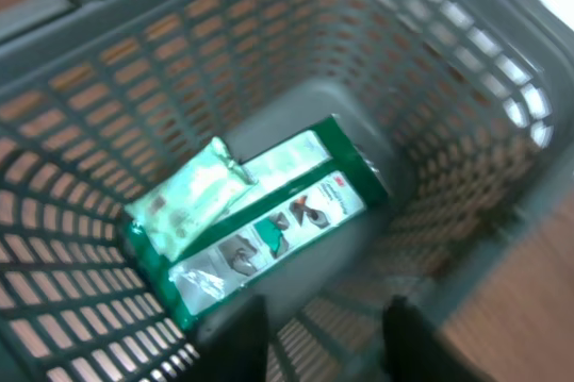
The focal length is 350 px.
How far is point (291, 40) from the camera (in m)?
0.392
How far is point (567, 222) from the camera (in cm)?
54.3
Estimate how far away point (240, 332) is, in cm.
7.0
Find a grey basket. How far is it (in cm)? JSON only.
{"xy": [459, 83], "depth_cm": 35.3}
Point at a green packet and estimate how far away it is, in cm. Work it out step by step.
Pixel: (243, 245)
Endpoints: (149, 281), (354, 148)
Apparent span = √((354 − 149)² + (281 − 148)²) = 244 px
Actual span ≈ 30.0 cm
Depth = focal length × actual span ÷ apparent span = 350 × 30.0 ÷ 244 = 43.0 cm
